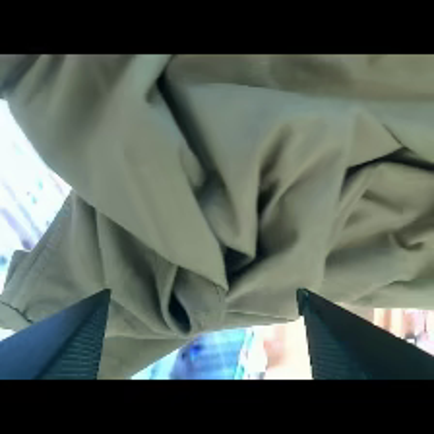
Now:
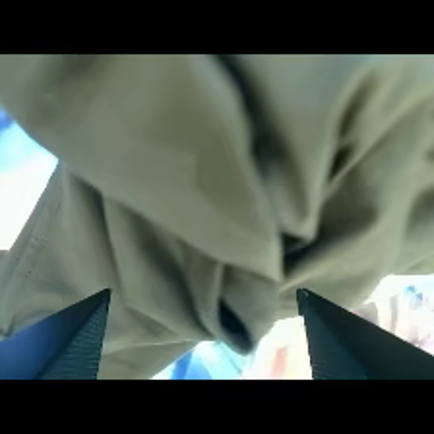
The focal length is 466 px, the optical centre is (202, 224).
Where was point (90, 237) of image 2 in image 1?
[87, 244]
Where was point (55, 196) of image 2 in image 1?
[66, 214]
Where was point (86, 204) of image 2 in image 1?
[86, 219]
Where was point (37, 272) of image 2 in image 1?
[49, 269]
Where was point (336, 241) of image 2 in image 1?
[268, 256]
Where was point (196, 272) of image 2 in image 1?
[160, 274]
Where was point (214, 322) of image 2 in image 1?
[170, 313]
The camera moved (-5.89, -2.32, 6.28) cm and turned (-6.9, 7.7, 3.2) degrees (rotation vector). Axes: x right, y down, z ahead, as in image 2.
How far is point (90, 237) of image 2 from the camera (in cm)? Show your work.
In image 1: (87, 244)
Lens distortion: small
With the camera's turn undone = (87, 244) rotated by (6.9, -7.7, -3.2) degrees = (17, 196)
Shift in x = 17 − 90 = -73 px
Pixels from centre = 17 − 202 = -185 px
Depth = (focal length × move right − pixels from centre × move ahead) ÷ shift = (466 × (-5.89) − (-185) × 6.28) ÷ (-73) = (-2744.74 − (-1161.8)) ÷ (-73) = -1582.94 ÷ (-73) = 21.7 cm
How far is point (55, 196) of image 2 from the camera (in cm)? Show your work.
In image 1: (66, 214)
Lens distortion: small
With the camera's turn undone = (66, 214) rotated by (6.9, -7.7, -3.2) degrees = (-9, 165)
Shift in x = -9 − 55 = -64 px
Pixels from centre = -9 − 202 = -211 px
Depth = (focal length × move right − pixels from centre × move ahead) ÷ shift = (466 × (-5.89) − (-211) × 6.28) ÷ (-64) = (-2744.74 − (-1325.08)) ÷ (-64) = -1419.66 ÷ (-64) = 22.2 cm
